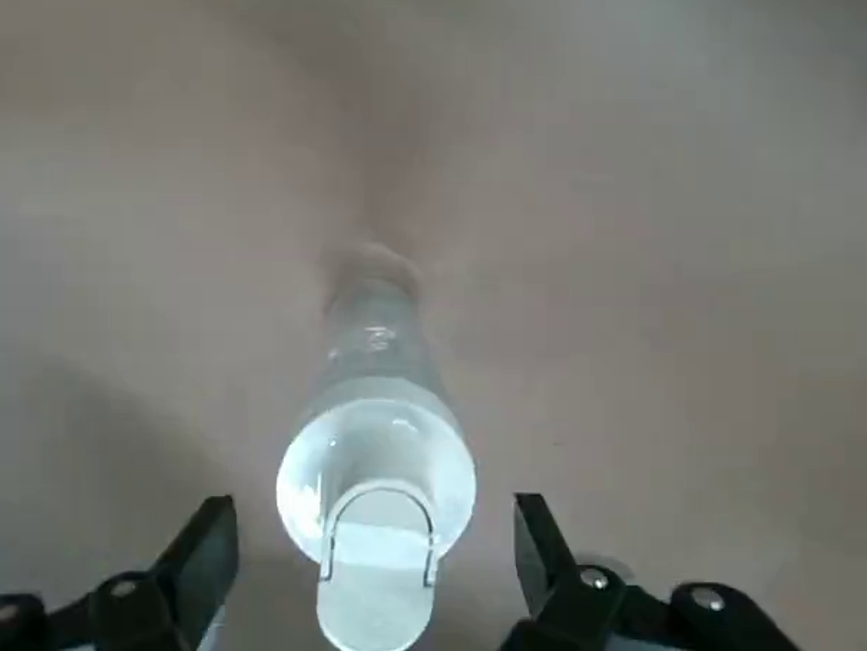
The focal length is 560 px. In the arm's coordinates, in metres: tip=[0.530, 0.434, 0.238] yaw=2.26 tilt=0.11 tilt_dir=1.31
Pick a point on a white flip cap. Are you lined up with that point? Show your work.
White flip cap: at (374, 601)
Going straight down, the gripper lands at: (379, 503)
Gap right in the picture ≈ -0.002 m
Gap up in the picture ≈ -0.012 m
Picture right, in the arm's axes = (cos(yaw), sin(yaw)) = (cos(2.26), sin(2.26)) = (-0.636, 0.772)
Picture up, in the arm's axes = (-sin(yaw), cos(yaw)) = (-0.772, -0.636)
Move = gap right · picture right + gap up · picture up = -0.002 · (-0.636, 0.772) + (-0.012) · (-0.772, -0.636) = (0.011, 0.006) m
Target = tip + move = (0.530, 0.434) + (0.011, 0.006) = (0.541, 0.440) m
Distance to move = √(0.011² + 0.006²) = 0.013 m
Lined up (within 0.02 m)? 0.013 < 0.02, so yes
